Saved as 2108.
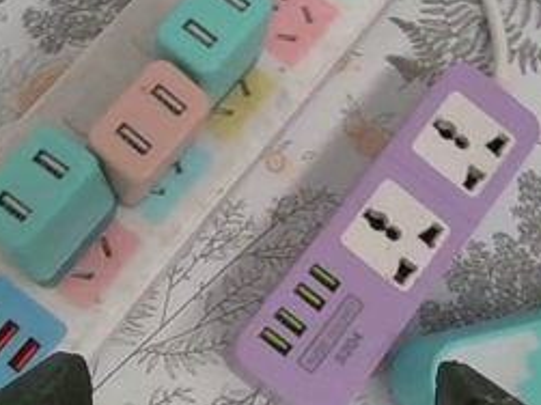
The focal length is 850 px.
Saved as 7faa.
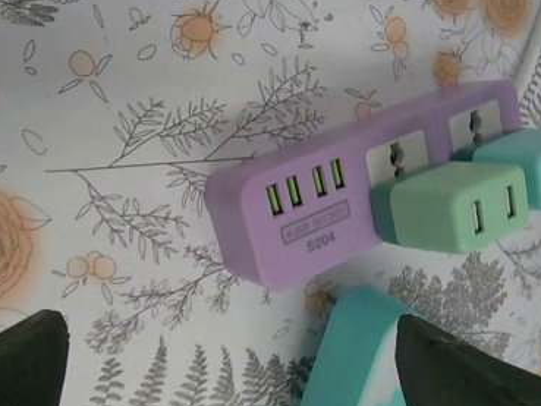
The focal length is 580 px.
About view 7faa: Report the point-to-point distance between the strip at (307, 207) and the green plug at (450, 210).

Approx. 5.4 centimeters

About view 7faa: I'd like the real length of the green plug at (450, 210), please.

Approx. 5.9 centimeters

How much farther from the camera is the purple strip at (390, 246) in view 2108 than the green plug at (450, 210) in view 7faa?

12.6 centimeters

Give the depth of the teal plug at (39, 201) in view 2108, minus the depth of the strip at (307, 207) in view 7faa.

3.5 centimeters

